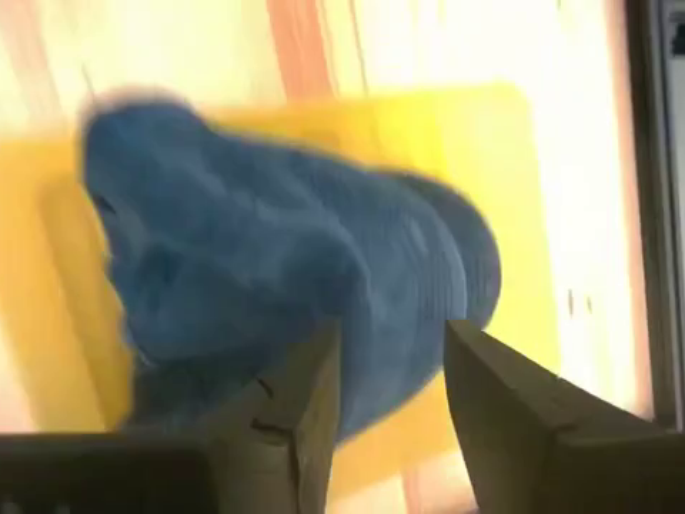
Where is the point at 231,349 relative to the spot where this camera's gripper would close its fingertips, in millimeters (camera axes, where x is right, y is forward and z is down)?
(-53, 60, 14)

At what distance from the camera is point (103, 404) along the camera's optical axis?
0.25 metres

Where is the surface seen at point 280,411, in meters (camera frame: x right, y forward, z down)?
(-0.008, 0.062, 0.021)

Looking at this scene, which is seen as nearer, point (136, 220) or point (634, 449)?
point (634, 449)

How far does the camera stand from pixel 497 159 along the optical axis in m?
0.32

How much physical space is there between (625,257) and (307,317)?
325 millimetres

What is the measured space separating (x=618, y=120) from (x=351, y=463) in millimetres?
328

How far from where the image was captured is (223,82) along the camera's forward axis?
0.826 ft

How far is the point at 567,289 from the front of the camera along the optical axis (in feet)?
1.18

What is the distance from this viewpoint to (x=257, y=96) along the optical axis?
0.849ft

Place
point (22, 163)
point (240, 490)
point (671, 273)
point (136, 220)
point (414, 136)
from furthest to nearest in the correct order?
1. point (671, 273)
2. point (414, 136)
3. point (22, 163)
4. point (136, 220)
5. point (240, 490)

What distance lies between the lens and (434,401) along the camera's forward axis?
318 mm

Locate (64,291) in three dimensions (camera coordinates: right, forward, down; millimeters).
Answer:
(-141, 236, 18)

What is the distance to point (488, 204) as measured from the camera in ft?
1.06

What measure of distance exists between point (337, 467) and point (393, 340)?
0.417 feet

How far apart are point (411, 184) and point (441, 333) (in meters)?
0.08

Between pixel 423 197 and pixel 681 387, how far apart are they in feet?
1.10

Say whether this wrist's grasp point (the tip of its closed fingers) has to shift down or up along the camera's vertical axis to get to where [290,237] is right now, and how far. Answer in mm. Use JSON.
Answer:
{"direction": "up", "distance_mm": 26}

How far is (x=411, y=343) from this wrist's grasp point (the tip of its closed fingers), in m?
0.13

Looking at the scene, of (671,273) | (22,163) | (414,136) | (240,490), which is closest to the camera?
(240,490)

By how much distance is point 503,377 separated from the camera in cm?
7.5

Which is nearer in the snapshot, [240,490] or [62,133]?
[240,490]

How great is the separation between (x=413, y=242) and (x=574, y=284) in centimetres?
20.0

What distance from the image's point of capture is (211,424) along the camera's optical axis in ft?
0.19

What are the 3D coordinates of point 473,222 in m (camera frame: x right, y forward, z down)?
(0.076, 0.266, -0.020)

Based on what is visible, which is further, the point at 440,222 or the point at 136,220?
the point at 440,222

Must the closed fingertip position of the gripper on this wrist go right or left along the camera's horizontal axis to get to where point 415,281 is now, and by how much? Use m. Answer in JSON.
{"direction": "right", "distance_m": 0.024}
